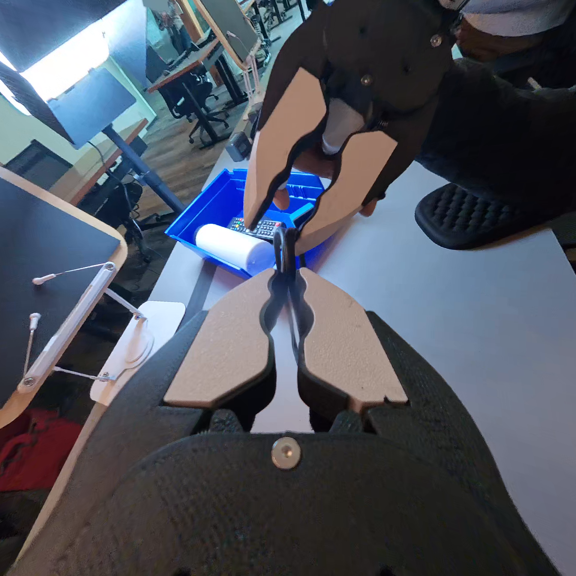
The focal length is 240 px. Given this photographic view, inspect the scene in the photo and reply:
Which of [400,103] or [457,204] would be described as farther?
[457,204]

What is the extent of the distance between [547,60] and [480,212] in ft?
2.48

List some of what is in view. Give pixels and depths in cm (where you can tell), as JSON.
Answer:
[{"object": "black cable", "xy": [289, 246]}, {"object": "grey table", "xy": [436, 311], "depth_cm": 31.8}, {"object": "blue bin", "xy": [212, 212], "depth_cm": 58.8}, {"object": "white cylinder", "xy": [230, 243], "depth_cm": 46.0}, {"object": "white stand", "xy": [139, 345], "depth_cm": 51.1}, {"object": "remote", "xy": [258, 226]}]

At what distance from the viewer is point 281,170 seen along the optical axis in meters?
0.14

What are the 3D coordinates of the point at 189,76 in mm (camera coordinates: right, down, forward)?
(-1155, -2488, 2841)

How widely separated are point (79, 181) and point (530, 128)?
2.11 meters

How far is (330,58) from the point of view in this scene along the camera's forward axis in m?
0.13

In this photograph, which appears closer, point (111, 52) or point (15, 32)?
point (15, 32)

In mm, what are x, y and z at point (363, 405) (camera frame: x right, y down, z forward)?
(20, 31, 63)

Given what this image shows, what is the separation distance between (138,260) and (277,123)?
2.55 metres

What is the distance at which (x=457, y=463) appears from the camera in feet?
0.17

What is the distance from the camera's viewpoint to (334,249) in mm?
446

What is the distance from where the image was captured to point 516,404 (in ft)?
0.80

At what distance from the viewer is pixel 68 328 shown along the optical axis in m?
0.36

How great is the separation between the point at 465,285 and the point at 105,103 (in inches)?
30.46

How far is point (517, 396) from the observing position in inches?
9.66

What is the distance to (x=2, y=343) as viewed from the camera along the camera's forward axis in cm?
32.5

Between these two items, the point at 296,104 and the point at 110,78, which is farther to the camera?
the point at 110,78
